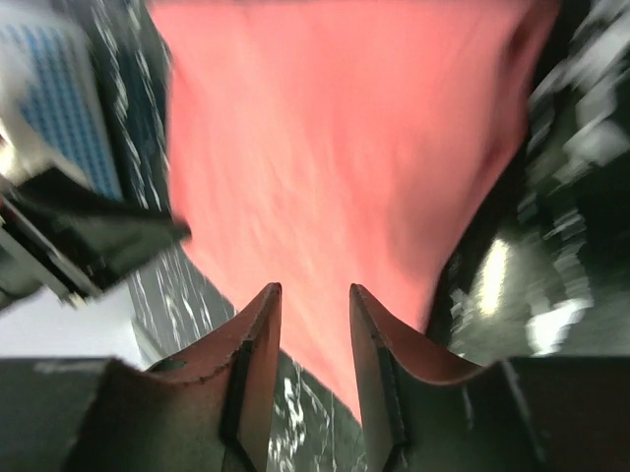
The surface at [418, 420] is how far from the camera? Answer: approximately 2.2 in
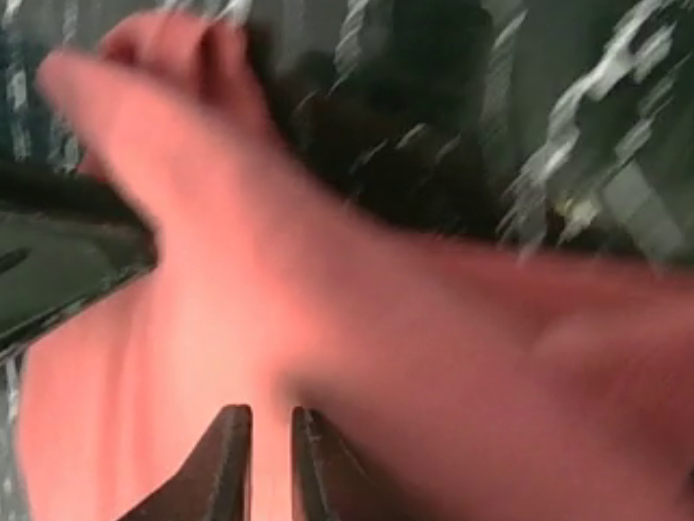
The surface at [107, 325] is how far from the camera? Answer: approximately 9.4 in
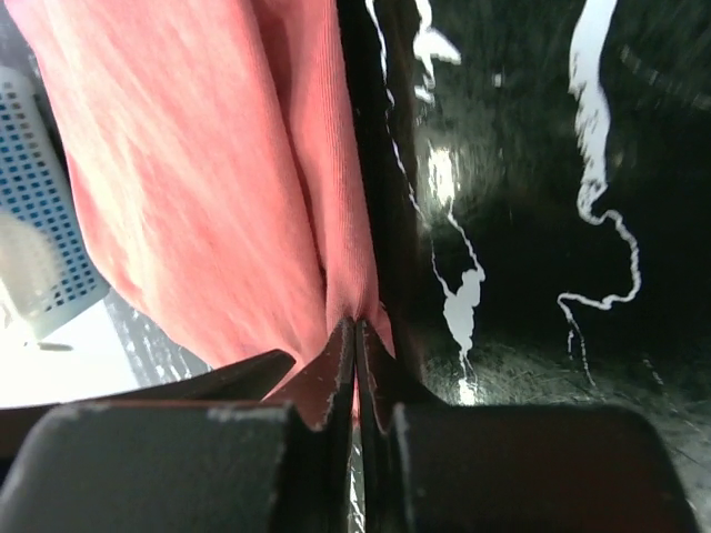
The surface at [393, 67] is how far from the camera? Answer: approximately 4.5 in
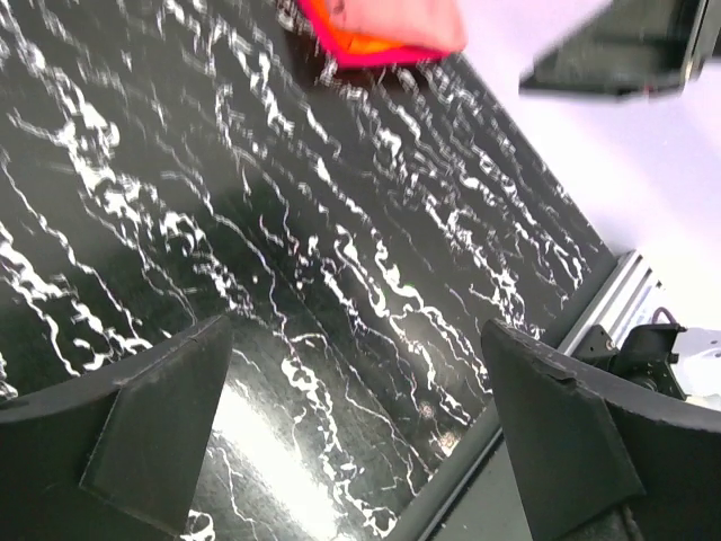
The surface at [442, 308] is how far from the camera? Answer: approximately 22.1 in
